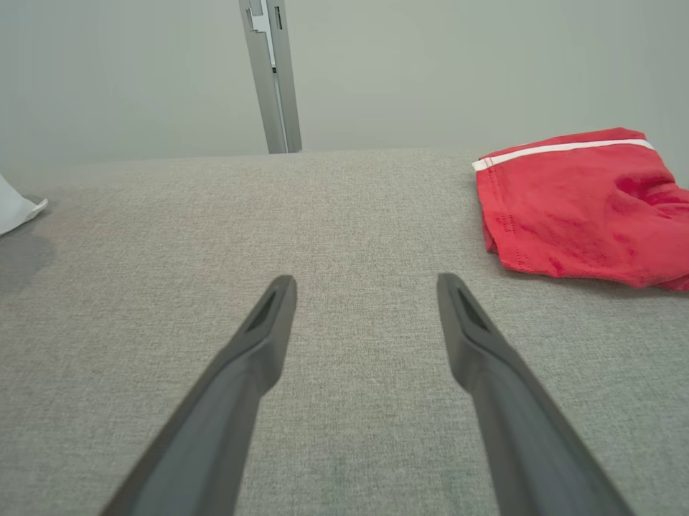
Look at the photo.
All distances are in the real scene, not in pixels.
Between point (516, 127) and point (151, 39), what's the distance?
73.6 cm.
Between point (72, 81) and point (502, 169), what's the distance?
80.8 cm.
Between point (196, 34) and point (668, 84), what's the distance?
93.1 cm.
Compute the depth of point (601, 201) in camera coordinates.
23.4 cm.
